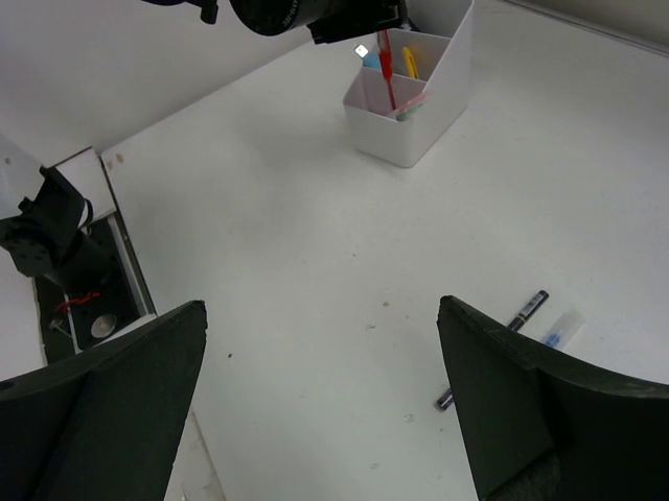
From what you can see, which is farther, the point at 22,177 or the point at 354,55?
the point at 354,55

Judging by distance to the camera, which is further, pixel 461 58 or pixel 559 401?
pixel 461 58

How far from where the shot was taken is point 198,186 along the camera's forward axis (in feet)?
1.893

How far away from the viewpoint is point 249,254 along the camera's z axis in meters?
0.482

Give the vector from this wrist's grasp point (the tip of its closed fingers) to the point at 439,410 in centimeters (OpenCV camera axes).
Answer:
(8.9, 10.9, 18.6)

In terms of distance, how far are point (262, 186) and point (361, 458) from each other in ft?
1.162

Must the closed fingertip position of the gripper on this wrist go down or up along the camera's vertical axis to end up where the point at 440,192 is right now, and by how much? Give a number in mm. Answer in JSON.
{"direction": "up", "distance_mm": 89}

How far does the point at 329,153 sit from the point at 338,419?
342 millimetres

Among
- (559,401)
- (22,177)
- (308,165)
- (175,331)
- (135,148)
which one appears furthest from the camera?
(135,148)

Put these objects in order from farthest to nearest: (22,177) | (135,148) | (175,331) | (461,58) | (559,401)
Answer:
(135,148) → (461,58) → (22,177) → (175,331) → (559,401)

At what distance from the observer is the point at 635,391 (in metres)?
0.063

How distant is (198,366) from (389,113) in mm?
447

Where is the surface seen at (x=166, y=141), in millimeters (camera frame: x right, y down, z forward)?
(-273, -181, 662)

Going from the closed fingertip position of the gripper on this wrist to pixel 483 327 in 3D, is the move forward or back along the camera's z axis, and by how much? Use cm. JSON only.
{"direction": "back", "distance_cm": 4.0}

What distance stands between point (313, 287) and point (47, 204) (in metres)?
0.277

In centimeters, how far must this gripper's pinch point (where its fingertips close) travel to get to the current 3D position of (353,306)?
26.4

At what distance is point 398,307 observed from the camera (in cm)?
39.8

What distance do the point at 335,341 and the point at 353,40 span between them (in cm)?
56.2

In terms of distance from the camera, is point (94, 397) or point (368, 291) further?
point (368, 291)

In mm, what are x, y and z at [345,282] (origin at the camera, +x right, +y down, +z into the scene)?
(9, 30, 429)

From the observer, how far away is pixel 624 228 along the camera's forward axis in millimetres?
394

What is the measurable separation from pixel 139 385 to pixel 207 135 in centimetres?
61.0

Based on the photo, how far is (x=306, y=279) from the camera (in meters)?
0.442

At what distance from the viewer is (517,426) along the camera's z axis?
8.4 centimetres

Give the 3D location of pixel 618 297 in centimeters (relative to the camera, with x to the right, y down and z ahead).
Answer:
(24.5, 3.9, 35.5)

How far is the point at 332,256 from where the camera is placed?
0.452 m

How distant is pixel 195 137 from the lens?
0.651m
